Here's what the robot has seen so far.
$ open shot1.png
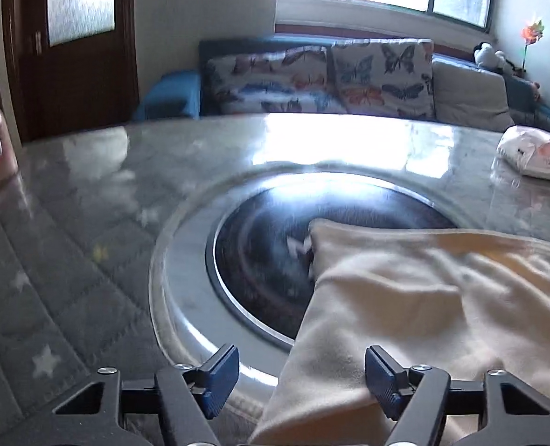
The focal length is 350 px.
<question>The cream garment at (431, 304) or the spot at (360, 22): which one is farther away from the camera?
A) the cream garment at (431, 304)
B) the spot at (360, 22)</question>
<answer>B</answer>
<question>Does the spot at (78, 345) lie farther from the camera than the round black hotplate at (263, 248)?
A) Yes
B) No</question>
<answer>B</answer>
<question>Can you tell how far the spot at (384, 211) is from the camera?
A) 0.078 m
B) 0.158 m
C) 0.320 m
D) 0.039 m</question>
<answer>C</answer>
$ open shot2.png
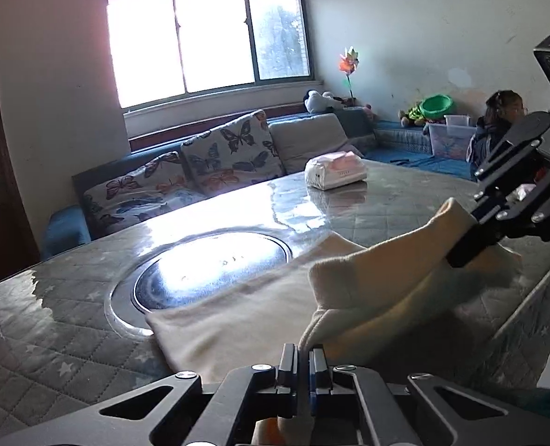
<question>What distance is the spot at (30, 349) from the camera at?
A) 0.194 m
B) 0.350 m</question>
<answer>B</answer>
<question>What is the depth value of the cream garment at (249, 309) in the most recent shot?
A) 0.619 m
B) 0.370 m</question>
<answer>B</answer>
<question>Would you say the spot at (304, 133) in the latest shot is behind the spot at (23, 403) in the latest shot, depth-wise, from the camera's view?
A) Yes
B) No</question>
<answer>A</answer>
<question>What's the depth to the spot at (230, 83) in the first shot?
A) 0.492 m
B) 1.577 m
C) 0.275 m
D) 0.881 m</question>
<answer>B</answer>
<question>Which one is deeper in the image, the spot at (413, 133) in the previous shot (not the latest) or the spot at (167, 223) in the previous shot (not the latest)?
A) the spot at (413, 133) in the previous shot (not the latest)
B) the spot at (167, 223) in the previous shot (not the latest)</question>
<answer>A</answer>
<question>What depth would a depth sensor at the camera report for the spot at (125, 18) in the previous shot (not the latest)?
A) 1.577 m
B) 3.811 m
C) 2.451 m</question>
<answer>A</answer>
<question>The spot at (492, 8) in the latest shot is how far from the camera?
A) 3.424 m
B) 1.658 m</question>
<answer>B</answer>
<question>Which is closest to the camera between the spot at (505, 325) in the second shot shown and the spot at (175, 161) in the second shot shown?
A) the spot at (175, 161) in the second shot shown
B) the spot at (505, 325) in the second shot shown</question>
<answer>B</answer>
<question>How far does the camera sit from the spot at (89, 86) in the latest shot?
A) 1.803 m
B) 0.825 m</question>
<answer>A</answer>
